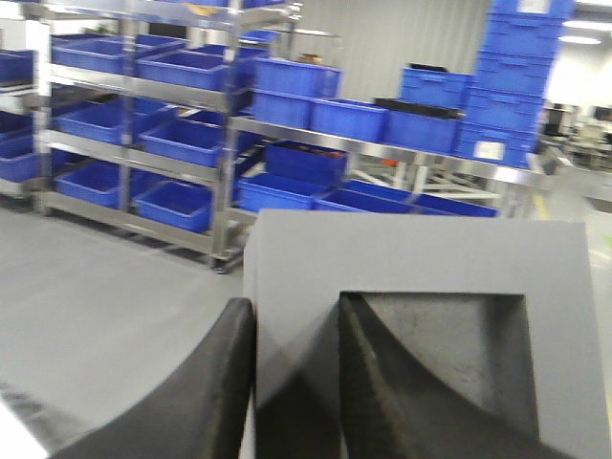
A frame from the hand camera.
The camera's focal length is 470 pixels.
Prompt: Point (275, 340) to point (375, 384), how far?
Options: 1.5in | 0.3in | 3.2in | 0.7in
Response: 1.5in

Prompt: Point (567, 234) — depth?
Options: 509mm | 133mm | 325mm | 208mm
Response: 133mm

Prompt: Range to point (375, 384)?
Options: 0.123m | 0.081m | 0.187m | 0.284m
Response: 0.081m

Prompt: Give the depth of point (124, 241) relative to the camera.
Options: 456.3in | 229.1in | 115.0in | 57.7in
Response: 115.0in

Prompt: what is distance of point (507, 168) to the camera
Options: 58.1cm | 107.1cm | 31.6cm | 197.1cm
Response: 197.1cm

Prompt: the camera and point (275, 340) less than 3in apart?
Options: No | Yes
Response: No

